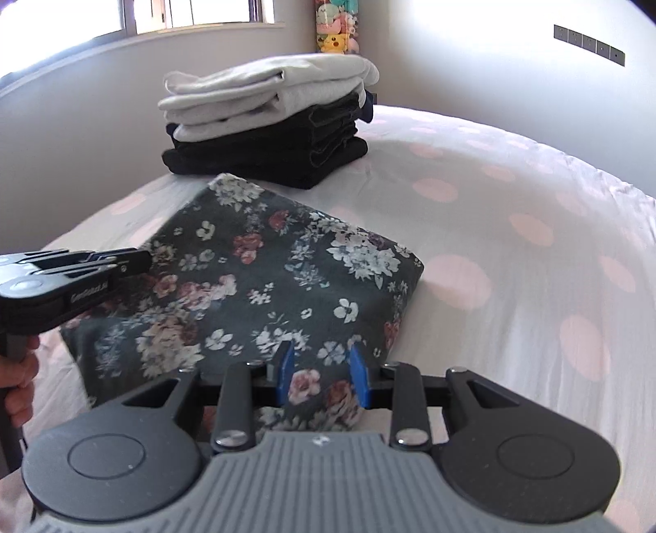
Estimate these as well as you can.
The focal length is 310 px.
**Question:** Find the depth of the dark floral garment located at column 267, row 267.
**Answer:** It's 24.0 cm away.

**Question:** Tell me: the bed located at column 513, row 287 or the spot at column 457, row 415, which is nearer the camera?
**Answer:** The spot at column 457, row 415, it seems.

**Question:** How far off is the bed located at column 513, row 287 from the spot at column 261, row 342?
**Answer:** I'd say 23.1 cm.

